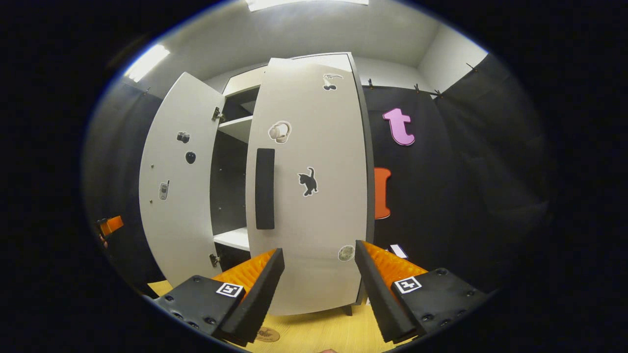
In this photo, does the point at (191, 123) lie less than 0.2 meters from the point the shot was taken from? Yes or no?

no

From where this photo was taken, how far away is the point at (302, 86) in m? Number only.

0.405

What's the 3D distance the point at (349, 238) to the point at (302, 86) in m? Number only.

0.510

